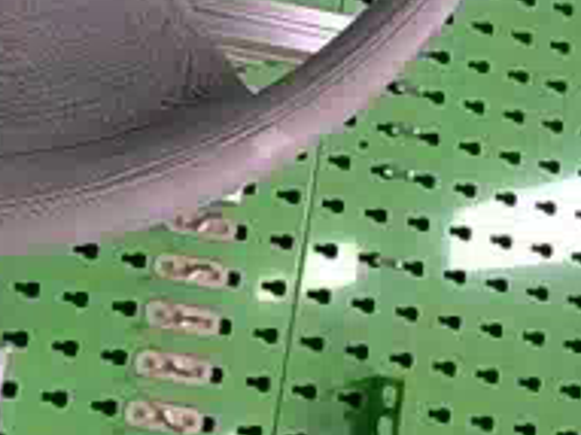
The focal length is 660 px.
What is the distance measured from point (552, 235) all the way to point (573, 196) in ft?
0.18

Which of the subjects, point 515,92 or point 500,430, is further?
point 515,92

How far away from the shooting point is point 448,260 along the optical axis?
0.76 m

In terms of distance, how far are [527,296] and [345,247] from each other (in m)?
0.22

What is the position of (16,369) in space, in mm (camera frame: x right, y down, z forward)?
(-271, 151, 619)

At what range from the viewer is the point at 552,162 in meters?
0.82

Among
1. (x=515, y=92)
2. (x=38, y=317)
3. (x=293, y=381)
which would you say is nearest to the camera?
(x=38, y=317)

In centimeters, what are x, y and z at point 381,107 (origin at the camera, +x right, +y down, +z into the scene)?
(10.0, -12.5, 77.3)

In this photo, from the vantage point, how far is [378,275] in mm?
739

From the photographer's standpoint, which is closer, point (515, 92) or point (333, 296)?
point (333, 296)

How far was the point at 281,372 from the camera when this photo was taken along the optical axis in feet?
2.27

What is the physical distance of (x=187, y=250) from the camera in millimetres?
684

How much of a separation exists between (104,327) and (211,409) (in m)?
0.14

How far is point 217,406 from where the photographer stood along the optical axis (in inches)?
26.37

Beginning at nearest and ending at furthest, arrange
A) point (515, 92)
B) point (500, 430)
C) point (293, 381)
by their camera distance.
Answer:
1. point (293, 381)
2. point (500, 430)
3. point (515, 92)

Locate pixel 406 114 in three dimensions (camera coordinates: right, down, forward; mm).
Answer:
(128, -118, 777)

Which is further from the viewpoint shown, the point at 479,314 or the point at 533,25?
the point at 533,25

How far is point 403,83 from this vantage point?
784 mm

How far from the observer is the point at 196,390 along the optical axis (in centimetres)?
66.6

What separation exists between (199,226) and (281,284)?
108 millimetres

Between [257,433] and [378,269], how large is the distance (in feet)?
0.72

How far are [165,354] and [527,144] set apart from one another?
0.48 m

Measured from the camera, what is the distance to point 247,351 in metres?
0.69
